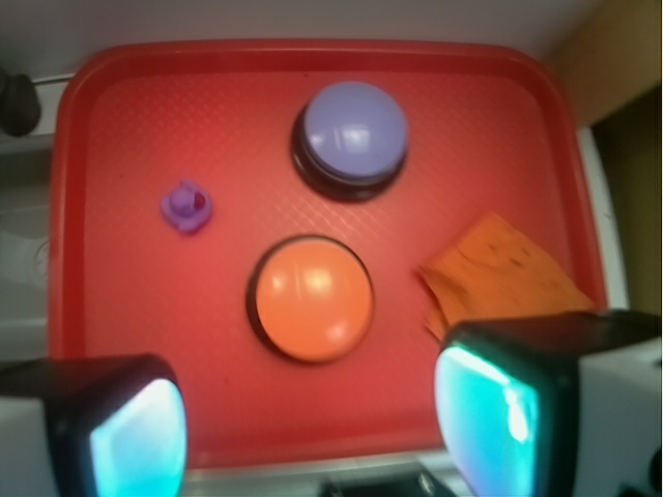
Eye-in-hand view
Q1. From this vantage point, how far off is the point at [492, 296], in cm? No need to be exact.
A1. Its depth is about 23 cm.

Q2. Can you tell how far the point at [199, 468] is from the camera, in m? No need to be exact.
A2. The camera is 0.21 m from the point at [199, 468].

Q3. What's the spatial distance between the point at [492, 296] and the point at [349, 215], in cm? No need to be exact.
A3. My estimate is 11 cm.

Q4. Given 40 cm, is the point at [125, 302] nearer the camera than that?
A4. Yes

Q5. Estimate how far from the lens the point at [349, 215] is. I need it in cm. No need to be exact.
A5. Somewhere near 25 cm.

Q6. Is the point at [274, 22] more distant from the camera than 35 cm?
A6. No

